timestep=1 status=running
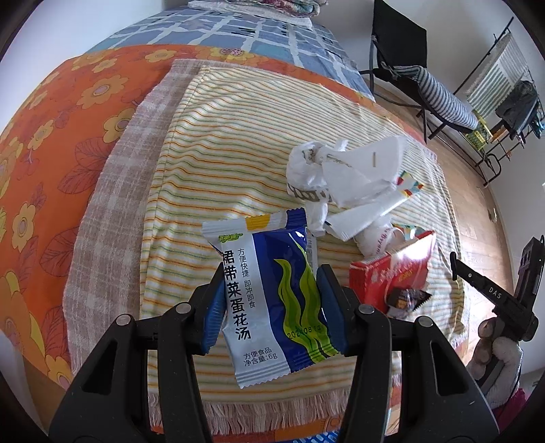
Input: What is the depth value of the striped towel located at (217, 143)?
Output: 22.1cm.
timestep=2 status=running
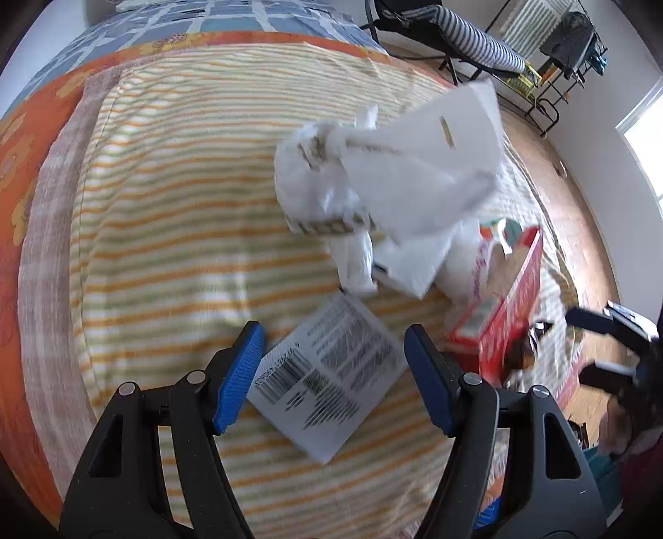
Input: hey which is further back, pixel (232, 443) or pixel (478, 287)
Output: Pixel (478, 287).
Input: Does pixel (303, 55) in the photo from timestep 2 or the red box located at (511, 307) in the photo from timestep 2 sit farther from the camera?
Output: Pixel (303, 55) in the photo from timestep 2.
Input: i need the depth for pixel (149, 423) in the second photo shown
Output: 5.5cm.
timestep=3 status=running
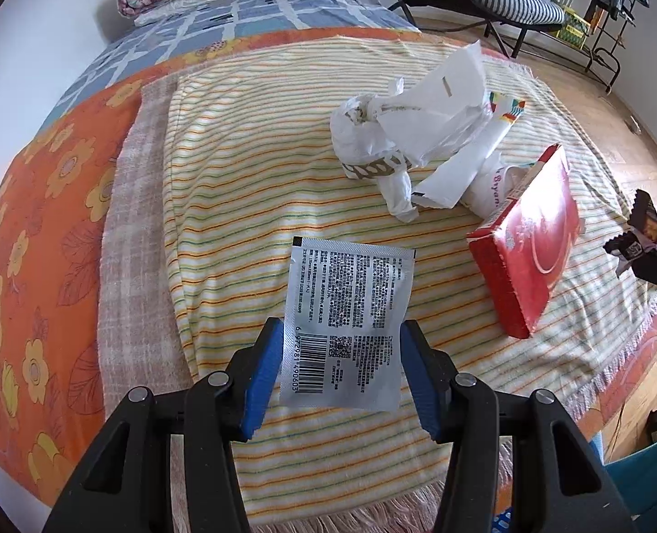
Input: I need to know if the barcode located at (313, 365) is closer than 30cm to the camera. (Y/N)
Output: Y.
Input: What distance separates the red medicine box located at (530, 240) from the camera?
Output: 13.4cm.
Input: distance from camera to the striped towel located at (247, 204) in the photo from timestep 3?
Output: 18.5cm.
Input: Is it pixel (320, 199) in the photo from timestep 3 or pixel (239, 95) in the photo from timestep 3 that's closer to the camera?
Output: Pixel (320, 199) in the photo from timestep 3.
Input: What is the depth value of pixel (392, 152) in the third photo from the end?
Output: 16.3cm.
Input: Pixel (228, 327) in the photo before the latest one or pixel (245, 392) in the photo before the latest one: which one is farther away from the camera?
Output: Pixel (228, 327) in the photo before the latest one.
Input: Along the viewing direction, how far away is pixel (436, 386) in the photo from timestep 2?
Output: 7.4cm.
